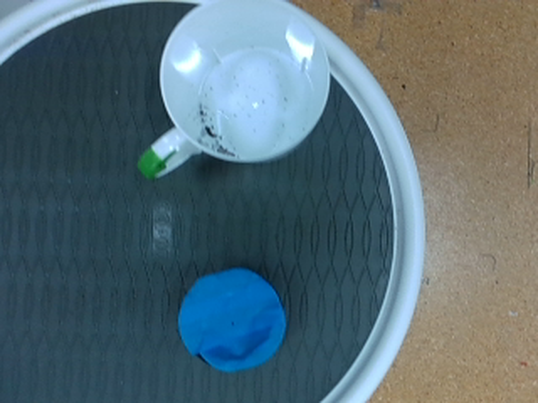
> Tell me if the blue-topped pod is wider than 3 cm.
Options: No | Yes
Yes
> Could you estimate how far the blue-topped pod is from the camera?
Options: 26.3 cm | 13.0 cm
26.3 cm
